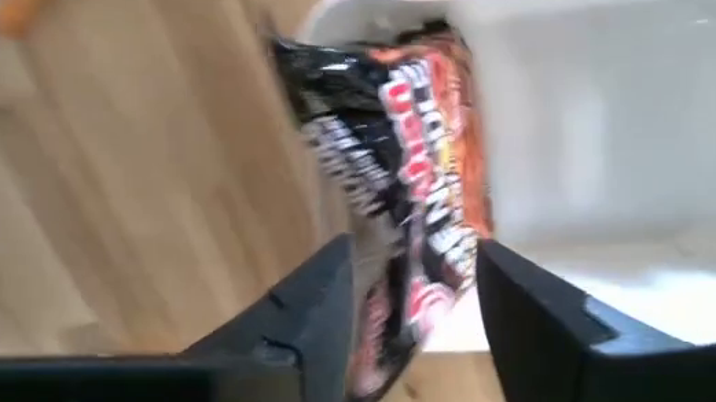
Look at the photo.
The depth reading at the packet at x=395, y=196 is 0.131 m.
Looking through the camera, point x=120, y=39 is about 0.240 m away.
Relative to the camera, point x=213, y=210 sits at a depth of 0.265 m.
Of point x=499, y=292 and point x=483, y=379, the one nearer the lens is point x=499, y=292.
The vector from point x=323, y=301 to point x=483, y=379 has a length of 0.239 m.
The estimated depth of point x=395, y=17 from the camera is 0.212 m.
